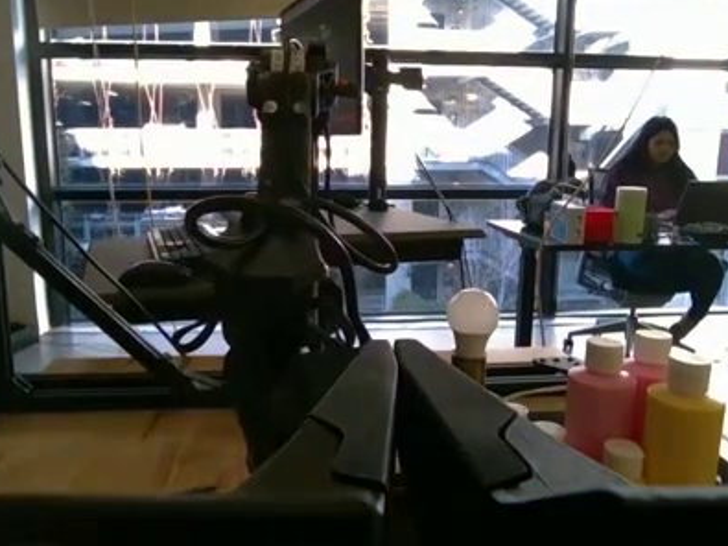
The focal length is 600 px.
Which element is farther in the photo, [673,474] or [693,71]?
[693,71]

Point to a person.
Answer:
(651, 176)

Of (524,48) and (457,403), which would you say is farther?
(524,48)

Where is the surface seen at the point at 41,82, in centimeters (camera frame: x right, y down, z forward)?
(-187.5, -110.9, 335.7)

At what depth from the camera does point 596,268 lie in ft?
10.32

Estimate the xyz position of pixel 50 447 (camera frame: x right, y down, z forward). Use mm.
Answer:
(-329, 183, 617)

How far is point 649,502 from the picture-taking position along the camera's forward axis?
0.119 ft

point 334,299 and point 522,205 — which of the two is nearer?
point 334,299

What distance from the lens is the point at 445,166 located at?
3625 mm

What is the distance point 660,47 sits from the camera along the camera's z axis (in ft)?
11.79

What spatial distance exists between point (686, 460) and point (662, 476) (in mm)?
21

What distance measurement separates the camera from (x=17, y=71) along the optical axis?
322.6 centimetres

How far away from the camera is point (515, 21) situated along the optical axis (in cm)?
349.3

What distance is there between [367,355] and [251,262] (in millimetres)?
234

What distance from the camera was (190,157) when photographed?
3.51m

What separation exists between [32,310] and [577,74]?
3516 mm

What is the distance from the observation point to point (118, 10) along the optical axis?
128.72 inches

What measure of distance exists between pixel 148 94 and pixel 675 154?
2.83 metres
